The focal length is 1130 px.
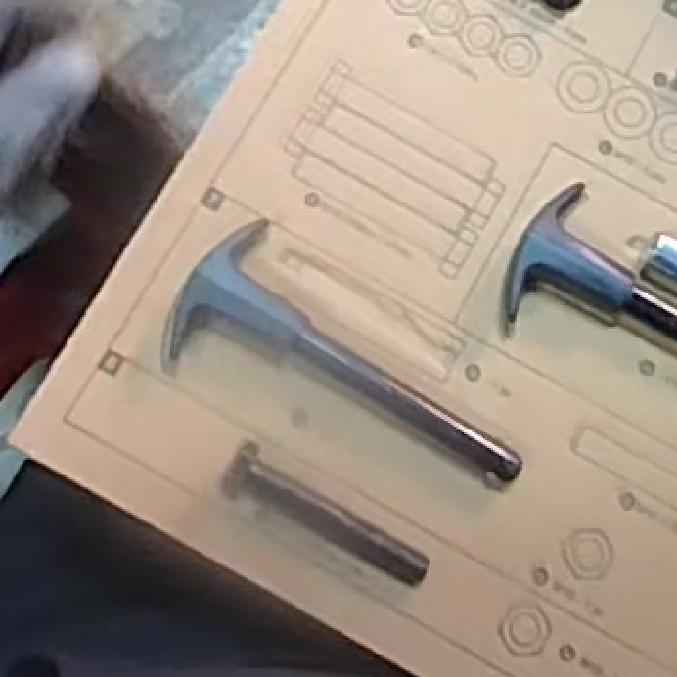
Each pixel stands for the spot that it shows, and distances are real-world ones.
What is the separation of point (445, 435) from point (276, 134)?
4.95 inches

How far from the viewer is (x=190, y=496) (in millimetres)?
400

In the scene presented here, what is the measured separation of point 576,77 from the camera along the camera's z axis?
0.42 metres

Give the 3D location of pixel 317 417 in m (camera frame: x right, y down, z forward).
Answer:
(-0.007, 0.028, 0.404)

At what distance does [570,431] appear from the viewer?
401 millimetres

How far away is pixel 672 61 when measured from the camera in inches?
16.46

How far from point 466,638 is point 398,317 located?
11.3 centimetres

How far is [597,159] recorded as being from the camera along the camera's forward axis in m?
0.41

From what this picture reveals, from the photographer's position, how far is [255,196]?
1.349ft

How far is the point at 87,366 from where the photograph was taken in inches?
15.87

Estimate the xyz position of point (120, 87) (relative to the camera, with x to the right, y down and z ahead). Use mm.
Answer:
(-86, -100, 448)

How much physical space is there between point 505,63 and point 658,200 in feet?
0.25

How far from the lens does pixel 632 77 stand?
0.42 m

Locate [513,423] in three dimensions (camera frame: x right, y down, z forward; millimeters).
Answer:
(62, 30, 401)

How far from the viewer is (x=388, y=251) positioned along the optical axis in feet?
1.35

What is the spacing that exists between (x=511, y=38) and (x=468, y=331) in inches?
4.51

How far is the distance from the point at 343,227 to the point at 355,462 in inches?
3.33

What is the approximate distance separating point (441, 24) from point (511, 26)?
2.7 centimetres
